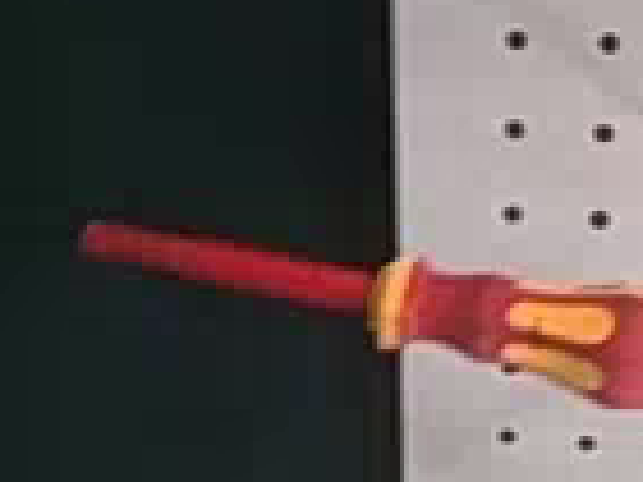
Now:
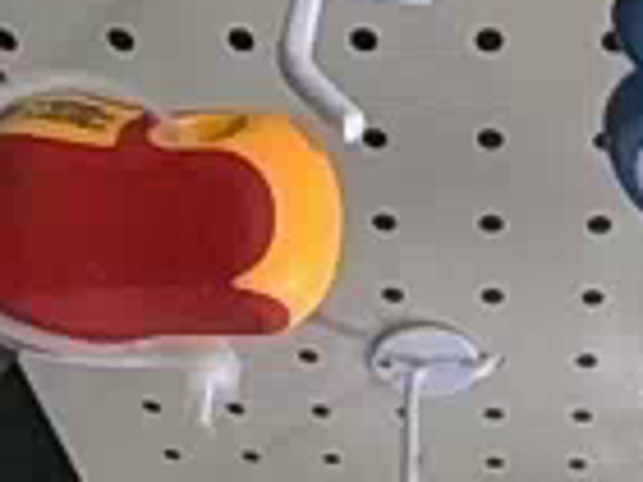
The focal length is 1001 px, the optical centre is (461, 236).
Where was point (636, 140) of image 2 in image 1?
out of view
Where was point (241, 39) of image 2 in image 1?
out of view
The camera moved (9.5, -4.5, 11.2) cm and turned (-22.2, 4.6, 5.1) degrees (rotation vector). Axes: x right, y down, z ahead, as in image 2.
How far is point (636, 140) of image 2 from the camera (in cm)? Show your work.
Same point in image 1: out of view, so can't triangulate
Depth by eye: about 13.7 cm
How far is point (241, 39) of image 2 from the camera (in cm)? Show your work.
Same point in image 1: out of view, so can't triangulate
Depth by eye: about 23.4 cm
